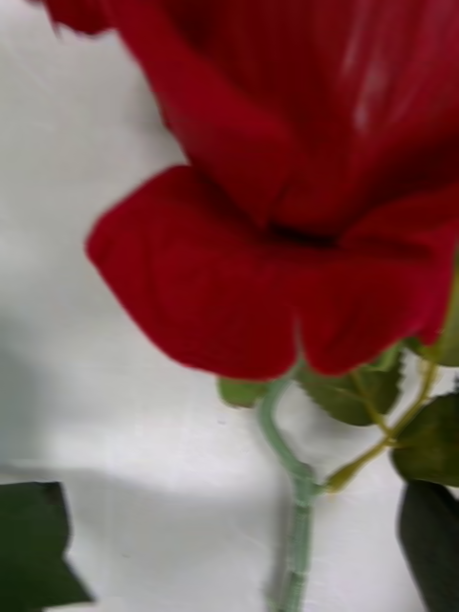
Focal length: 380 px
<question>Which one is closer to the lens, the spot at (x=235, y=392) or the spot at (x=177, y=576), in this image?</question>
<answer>spot at (x=235, y=392)</answer>
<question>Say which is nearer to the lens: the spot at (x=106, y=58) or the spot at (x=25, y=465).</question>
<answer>spot at (x=106, y=58)</answer>
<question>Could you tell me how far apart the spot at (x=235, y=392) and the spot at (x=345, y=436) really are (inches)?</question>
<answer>1.6</answer>
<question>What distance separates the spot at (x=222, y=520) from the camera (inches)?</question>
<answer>4.6</answer>
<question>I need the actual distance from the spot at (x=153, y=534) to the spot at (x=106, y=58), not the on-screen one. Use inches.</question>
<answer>5.1</answer>
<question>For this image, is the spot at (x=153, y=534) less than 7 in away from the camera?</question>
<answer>Yes</answer>
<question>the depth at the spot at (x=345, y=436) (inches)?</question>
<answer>4.4</answer>
